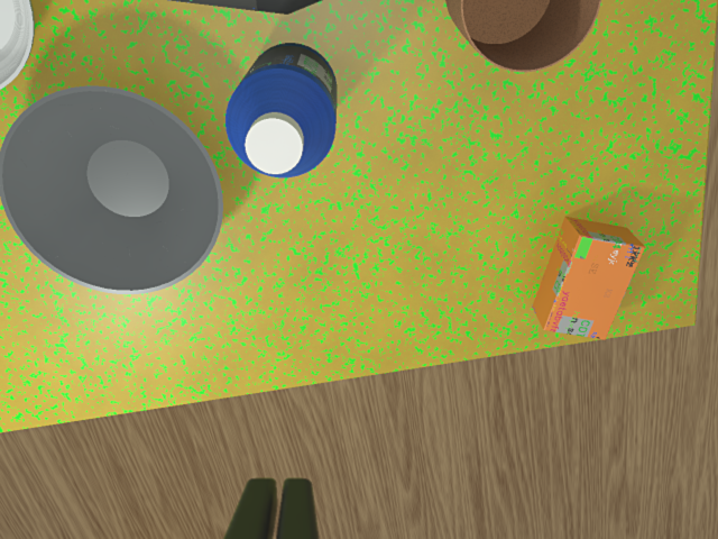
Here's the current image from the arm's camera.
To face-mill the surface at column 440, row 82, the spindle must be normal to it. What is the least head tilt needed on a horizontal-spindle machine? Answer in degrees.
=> 90
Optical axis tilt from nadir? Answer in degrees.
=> 27
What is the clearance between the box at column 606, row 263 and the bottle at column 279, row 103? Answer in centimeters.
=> 20.2
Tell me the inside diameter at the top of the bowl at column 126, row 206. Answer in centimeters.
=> 14.8
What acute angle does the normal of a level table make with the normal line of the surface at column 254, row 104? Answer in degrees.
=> 56
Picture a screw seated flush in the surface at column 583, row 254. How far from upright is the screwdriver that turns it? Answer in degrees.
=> 0
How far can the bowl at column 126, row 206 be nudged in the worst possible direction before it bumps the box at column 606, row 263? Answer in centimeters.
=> 26.1
